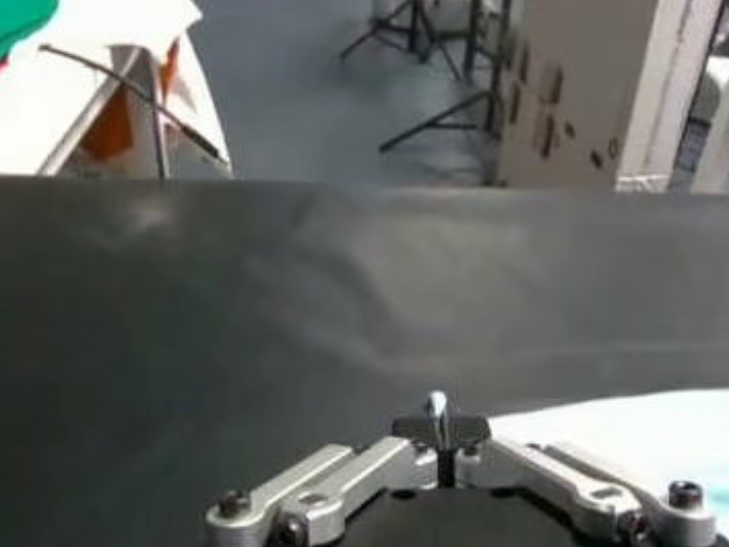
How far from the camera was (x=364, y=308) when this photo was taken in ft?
1.156

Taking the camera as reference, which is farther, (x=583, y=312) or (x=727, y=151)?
(x=727, y=151)

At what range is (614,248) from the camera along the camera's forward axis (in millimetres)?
409

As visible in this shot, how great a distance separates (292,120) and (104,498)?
7.768 feet

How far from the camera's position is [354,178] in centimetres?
216.1

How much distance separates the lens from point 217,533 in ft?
0.522

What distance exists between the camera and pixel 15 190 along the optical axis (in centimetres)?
42.8

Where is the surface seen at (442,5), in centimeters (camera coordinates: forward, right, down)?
(332.8, 39.5, -133.3)

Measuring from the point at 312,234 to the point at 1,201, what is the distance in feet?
0.617

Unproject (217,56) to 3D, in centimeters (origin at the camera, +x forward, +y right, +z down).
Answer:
(305.7, -64.7, -96.6)

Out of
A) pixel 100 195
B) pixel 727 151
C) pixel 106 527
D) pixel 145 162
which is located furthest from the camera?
pixel 727 151

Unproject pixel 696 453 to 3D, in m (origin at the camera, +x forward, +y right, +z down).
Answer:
(0.279, 0.142, 0.076)

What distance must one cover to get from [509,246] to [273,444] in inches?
7.72

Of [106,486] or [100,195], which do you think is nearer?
[106,486]

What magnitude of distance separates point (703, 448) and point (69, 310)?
11.83 inches

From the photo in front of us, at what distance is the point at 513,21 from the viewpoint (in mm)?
1992

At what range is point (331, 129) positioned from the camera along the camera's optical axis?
8.129 feet

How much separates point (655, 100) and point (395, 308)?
0.999 metres

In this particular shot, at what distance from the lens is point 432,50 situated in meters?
3.277

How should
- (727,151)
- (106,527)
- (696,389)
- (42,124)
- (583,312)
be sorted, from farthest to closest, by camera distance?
(727,151) > (42,124) > (583,312) > (696,389) > (106,527)

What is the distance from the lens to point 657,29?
1086mm

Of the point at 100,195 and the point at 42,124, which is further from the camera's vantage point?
the point at 42,124

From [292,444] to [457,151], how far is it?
85.41 inches
